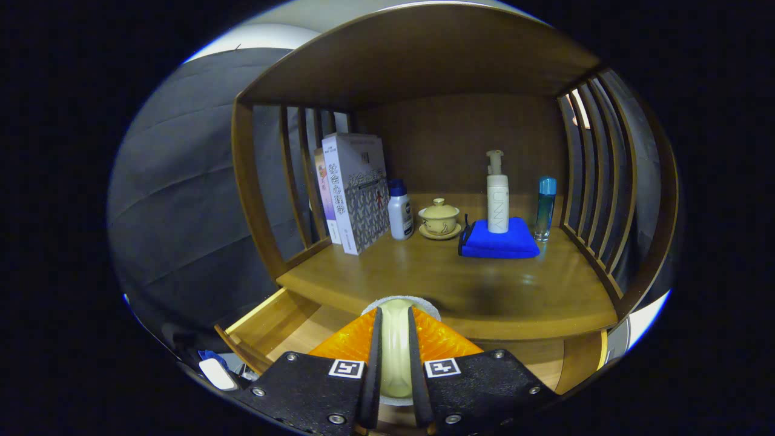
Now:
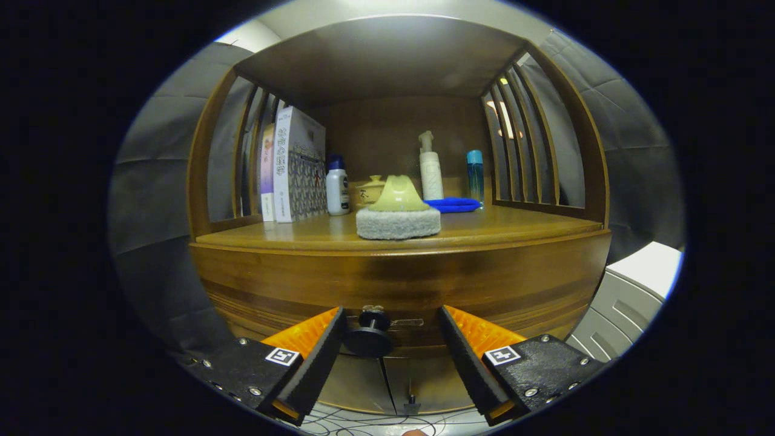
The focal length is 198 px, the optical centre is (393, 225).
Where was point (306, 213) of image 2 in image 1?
[371, 239]
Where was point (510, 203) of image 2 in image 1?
[575, 238]
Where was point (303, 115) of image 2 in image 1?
[351, 138]
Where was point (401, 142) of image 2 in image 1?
[467, 149]
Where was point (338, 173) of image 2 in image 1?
[399, 201]
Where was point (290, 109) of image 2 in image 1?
[334, 139]
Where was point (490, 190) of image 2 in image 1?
[560, 210]
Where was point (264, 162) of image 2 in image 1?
[322, 189]
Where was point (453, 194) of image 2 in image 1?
[521, 213]
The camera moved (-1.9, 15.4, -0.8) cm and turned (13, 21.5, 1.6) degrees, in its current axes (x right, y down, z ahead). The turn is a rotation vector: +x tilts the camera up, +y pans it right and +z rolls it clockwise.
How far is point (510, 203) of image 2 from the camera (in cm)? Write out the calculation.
In image 1: (575, 238)
Lens distortion: too large to triangulate
Depth: about 38.6 cm
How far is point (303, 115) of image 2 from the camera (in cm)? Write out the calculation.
In image 1: (351, 138)
Lens distortion: too large to triangulate
Depth: about 32.0 cm
